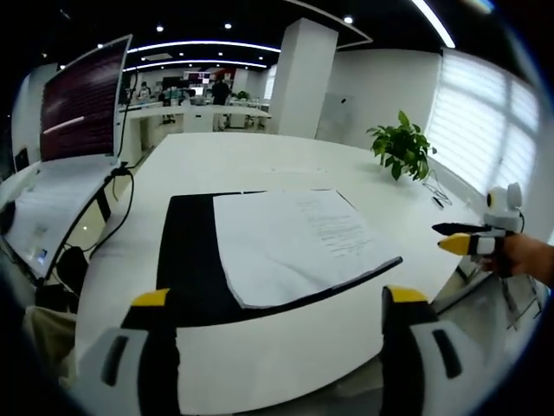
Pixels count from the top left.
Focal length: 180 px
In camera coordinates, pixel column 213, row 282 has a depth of 0.245 metres.
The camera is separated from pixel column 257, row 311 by 0.220 metres.
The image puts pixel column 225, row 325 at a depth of 0.194 metres.
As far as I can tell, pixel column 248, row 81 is 5.901 metres from the camera.
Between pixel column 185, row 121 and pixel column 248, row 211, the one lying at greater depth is pixel column 185, row 121.
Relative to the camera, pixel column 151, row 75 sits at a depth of 3.796 metres.
